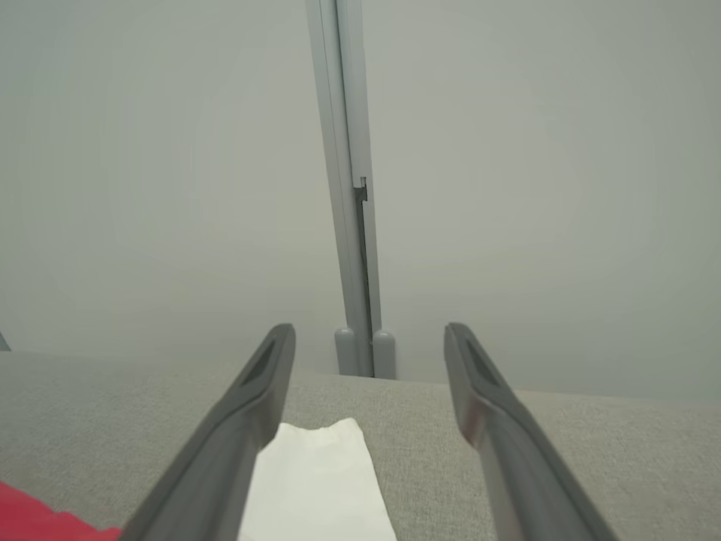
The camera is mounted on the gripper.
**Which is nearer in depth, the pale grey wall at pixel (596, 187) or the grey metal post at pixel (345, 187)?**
the pale grey wall

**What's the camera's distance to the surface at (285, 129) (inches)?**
22.7 in

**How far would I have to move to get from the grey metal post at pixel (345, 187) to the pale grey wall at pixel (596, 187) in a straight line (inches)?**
13.8 in

